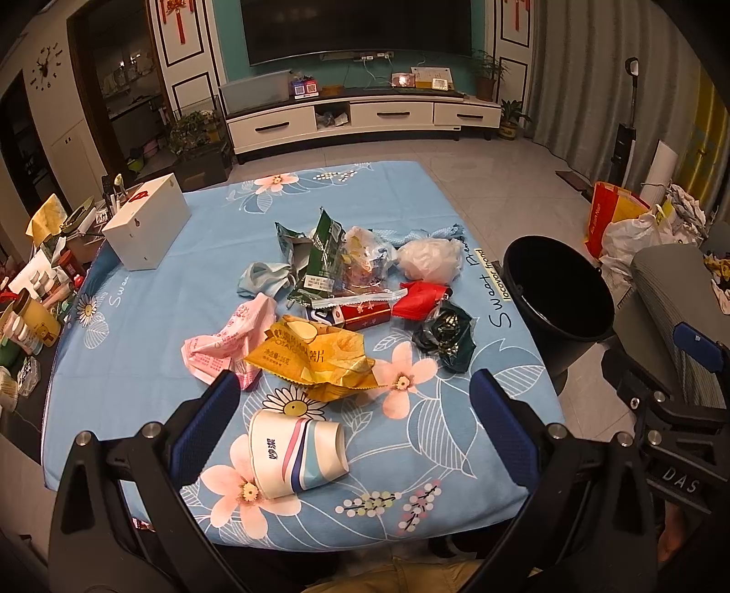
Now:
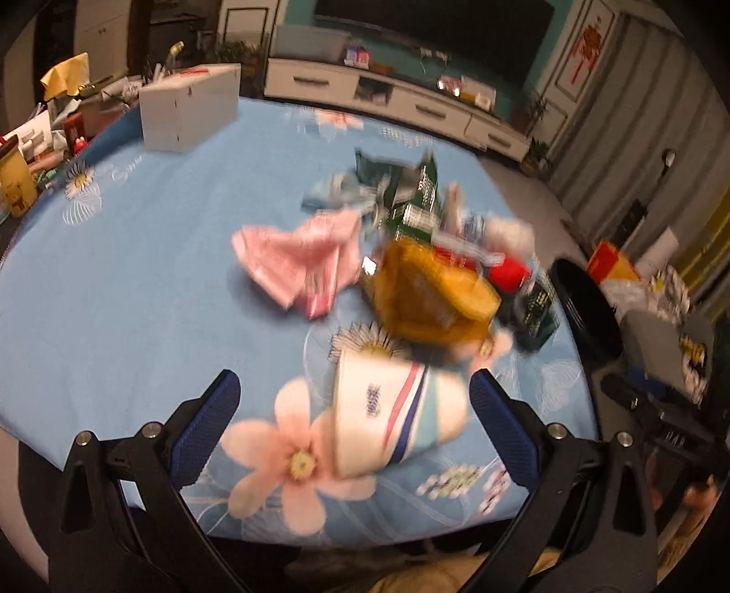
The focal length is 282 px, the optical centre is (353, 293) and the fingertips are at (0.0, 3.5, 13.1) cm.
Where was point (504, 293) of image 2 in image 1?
[418, 321]
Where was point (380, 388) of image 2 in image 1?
[275, 440]
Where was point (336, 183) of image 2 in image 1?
[248, 273]
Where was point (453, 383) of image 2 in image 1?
[328, 431]
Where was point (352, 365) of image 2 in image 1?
[257, 425]
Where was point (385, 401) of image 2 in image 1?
[280, 449]
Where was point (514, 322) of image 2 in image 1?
[435, 346]
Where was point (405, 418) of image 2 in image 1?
[295, 460]
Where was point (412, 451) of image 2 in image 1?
[306, 483]
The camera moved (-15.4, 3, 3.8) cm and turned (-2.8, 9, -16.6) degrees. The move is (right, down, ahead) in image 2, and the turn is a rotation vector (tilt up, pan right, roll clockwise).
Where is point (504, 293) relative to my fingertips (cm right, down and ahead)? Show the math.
In image 1: (418, 321)
Lens distortion: too large to triangulate
Estimated depth ~ 27.6 cm
Right of the camera ~ 16.6 cm
Down from the camera ~ -0.1 cm
Offset = (right, down, depth) - fingertips = (16.6, -0.1, 27.6) - (0.0, 3.5, 13.1) = (16.6, -3.6, 14.5) cm
Between the fingers? no
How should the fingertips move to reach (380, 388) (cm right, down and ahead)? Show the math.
In image 1: (275, 440)
Lens distortion: too large to triangulate
Estimated depth ~ 17.3 cm
Right of the camera ~ 1.7 cm
Down from the camera ~ 6.1 cm
Offset = (right, down, depth) - fingertips = (1.7, 6.1, 17.3) - (0.0, 3.5, 13.1) = (1.7, 2.6, 4.2) cm
Between the fingers? no
